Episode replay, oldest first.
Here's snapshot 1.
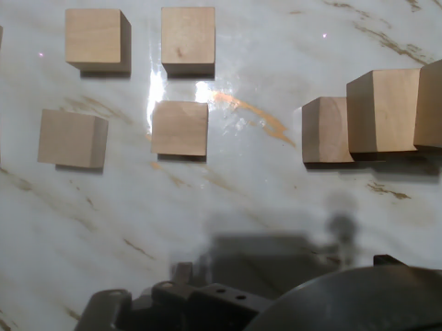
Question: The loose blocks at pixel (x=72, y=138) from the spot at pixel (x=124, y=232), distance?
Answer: About 113 mm.

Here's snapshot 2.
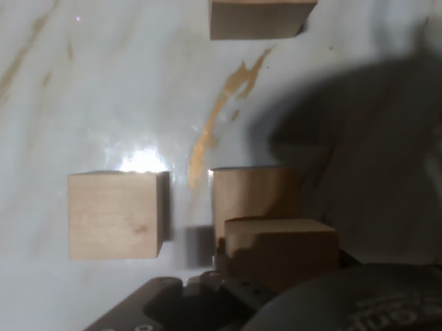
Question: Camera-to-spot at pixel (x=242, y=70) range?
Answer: 286 mm, roughly.

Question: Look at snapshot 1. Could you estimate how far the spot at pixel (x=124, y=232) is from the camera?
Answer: The camera is 425 mm from the spot at pixel (x=124, y=232).

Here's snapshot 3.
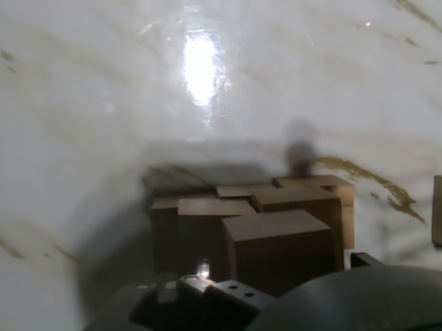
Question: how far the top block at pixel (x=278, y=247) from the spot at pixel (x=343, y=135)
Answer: That's roughly 190 mm.

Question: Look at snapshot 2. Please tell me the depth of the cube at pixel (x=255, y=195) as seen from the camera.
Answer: It's 232 mm away.

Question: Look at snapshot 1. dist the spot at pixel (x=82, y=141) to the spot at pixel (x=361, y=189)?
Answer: The distance is about 279 mm.

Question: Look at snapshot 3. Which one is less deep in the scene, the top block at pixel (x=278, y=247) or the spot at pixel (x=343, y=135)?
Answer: The top block at pixel (x=278, y=247), by the look of it.

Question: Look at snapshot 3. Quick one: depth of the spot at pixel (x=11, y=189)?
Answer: The camera is 328 mm from the spot at pixel (x=11, y=189).

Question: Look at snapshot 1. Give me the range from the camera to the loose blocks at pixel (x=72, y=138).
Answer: 372 mm, roughly.

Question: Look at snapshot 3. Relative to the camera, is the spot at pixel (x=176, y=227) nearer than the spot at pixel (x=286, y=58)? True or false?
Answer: True.

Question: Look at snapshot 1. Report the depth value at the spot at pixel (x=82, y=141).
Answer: Somewhere near 373 mm.

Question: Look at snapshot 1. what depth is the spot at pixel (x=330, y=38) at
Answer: Its depth is about 427 mm.

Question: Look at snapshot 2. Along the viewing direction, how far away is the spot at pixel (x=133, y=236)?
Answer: The depth is 234 mm.

